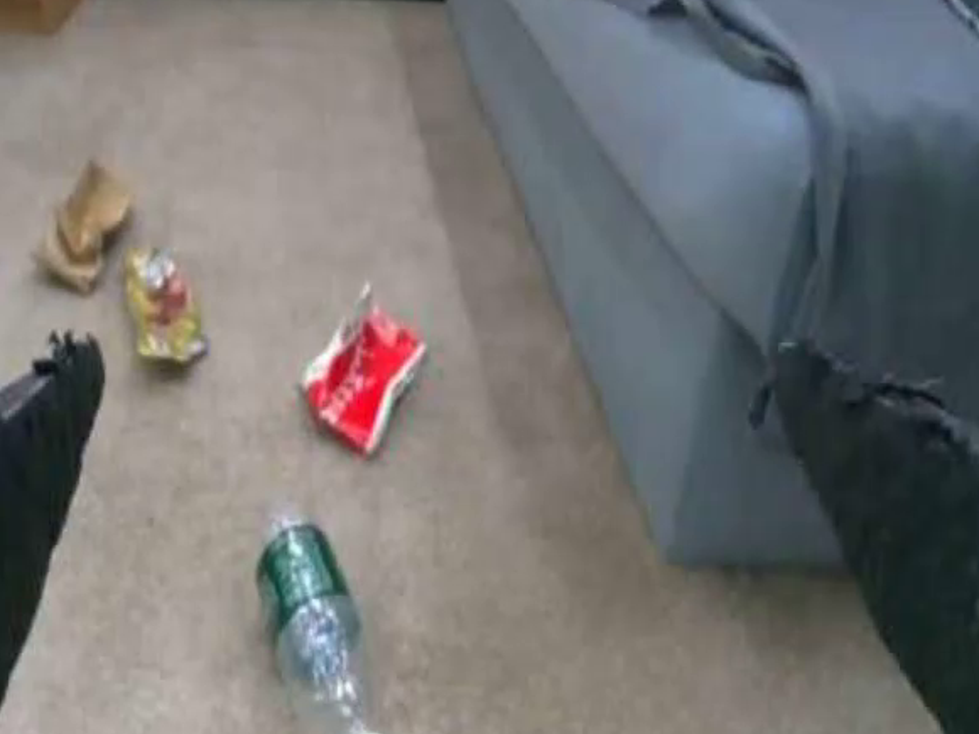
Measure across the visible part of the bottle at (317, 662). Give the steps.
Physical size ~ 5.3 cm
Edges: (281, 674), (358, 649)
Apparent size = sqrt((358 - 281)**2 + (674 - 649)**2) = 81 px
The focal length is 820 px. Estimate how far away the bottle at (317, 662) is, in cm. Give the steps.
Depth = focal length * physical size / apparent size = 820 * 5.3 / 81 = 53.7 cm
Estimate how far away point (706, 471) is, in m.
0.630
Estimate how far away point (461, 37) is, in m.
1.579
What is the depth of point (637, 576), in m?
0.673
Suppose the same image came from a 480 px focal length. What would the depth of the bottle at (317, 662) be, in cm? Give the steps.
Depth = focal length * physical size / apparent size = 480 * 5.3 / 81 = 31.4 cm
